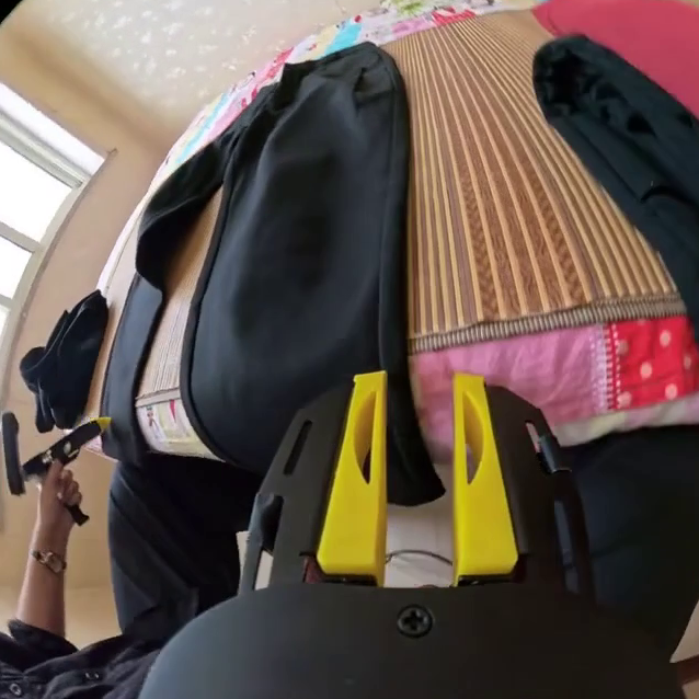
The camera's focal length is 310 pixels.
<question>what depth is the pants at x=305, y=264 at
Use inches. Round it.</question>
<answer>9 in</answer>
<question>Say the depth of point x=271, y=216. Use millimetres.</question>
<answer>270 mm</answer>
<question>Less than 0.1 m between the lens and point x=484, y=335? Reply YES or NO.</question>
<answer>NO</answer>
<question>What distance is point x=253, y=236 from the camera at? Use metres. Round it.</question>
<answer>0.27 m</answer>
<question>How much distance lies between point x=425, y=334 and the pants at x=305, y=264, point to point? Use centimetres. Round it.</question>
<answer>12 cm</answer>
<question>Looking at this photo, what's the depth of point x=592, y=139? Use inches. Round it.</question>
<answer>6 in</answer>
